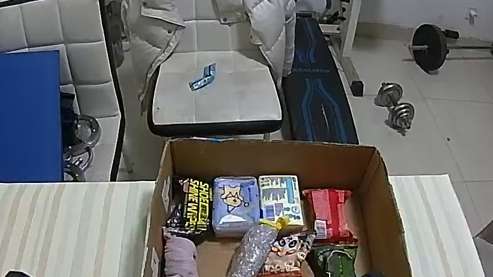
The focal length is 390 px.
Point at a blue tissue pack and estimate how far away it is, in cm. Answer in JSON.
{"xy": [236, 207], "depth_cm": 59.7}
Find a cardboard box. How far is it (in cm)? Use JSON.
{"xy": [382, 194], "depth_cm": 54.4}
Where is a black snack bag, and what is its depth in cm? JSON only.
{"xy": [194, 215], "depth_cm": 58.2}
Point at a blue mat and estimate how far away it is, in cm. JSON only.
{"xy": [10, 112], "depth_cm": 99.5}
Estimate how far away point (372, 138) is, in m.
1.71
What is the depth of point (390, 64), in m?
2.10
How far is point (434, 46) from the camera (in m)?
1.95
